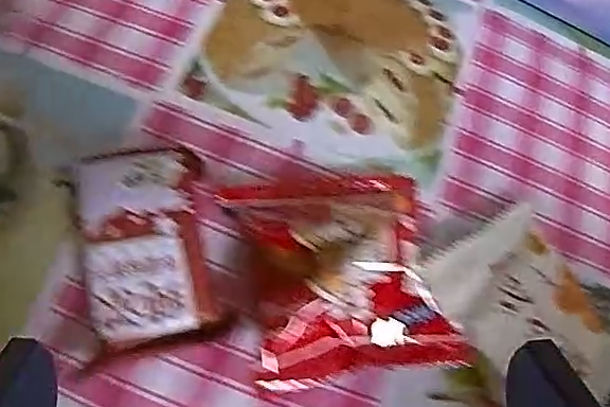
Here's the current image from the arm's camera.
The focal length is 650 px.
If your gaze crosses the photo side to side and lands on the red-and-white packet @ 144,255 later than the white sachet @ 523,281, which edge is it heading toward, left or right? left
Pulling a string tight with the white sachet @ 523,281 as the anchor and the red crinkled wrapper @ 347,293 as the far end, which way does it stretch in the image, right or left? left
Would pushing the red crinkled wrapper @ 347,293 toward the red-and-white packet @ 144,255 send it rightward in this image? no
